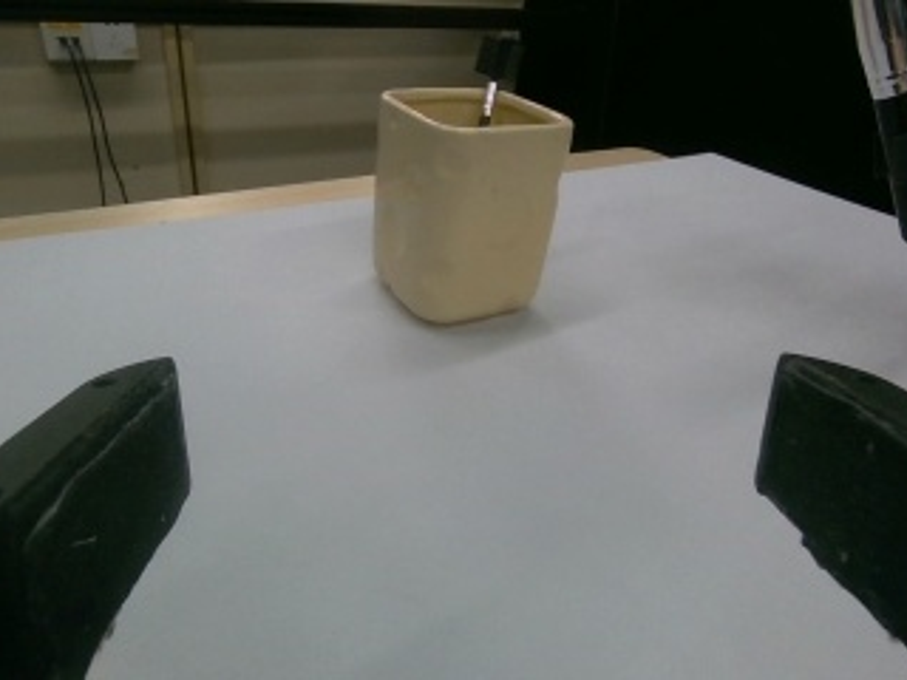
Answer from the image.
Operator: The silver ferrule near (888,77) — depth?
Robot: ~28.4 cm.
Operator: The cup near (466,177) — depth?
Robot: ~28.7 cm.
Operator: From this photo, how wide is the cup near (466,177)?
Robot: ~9.6 cm.
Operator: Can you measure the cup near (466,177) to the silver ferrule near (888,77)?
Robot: ~20.2 cm.
